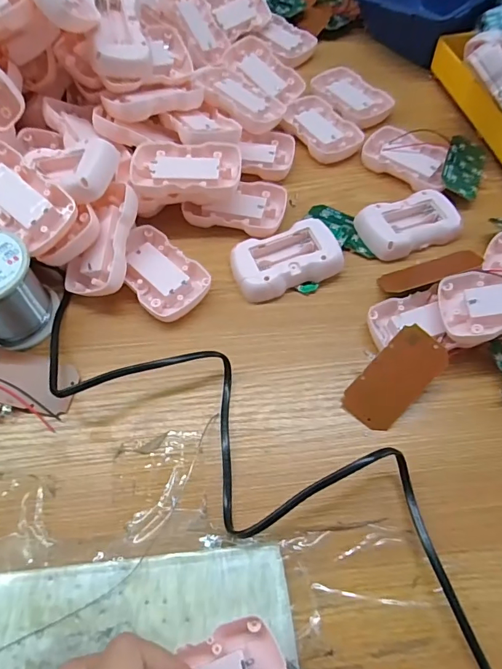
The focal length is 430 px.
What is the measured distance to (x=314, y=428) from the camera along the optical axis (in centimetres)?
29.4

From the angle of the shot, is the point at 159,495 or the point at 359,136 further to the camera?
the point at 359,136

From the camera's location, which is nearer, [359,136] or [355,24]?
[359,136]

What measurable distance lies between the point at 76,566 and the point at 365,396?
0.677 ft

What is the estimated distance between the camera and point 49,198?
320 millimetres

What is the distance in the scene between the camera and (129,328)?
33.4 cm

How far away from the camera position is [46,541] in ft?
0.840

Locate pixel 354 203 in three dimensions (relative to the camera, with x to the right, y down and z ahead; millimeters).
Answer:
(97, -123, 405)

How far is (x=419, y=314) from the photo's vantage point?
32.1cm

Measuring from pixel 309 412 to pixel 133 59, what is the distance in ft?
1.091

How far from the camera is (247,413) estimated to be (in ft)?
0.983

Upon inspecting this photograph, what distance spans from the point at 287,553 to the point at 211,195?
262mm

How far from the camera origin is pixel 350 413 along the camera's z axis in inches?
11.81

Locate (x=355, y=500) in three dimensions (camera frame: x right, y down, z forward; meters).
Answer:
(0.066, 0.105, 0.273)

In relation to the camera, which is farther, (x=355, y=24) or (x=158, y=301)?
(x=355, y=24)

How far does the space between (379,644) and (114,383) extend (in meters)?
0.225

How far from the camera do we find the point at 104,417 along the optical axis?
29.6 cm

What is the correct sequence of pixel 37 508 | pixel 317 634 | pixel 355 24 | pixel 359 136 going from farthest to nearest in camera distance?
pixel 355 24 → pixel 359 136 → pixel 37 508 → pixel 317 634

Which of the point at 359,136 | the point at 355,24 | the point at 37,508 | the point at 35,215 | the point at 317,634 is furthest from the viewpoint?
the point at 355,24

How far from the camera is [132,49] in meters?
0.371

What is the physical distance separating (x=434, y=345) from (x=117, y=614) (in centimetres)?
25.3

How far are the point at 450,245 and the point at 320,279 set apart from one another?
0.410 feet

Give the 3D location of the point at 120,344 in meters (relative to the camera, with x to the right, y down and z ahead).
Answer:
(-0.098, 0.007, 0.326)
